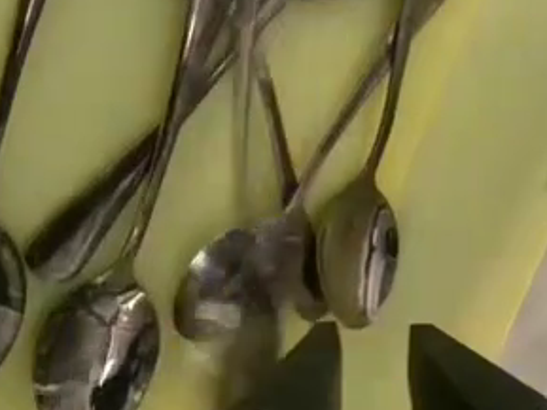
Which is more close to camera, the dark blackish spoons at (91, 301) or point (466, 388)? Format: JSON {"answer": "point (466, 388)"}
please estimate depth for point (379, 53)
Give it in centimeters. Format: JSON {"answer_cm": 22.9}
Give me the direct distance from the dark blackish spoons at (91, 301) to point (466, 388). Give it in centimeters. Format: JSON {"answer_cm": 14.8}
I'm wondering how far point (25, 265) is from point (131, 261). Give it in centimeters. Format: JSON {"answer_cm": 3.4}
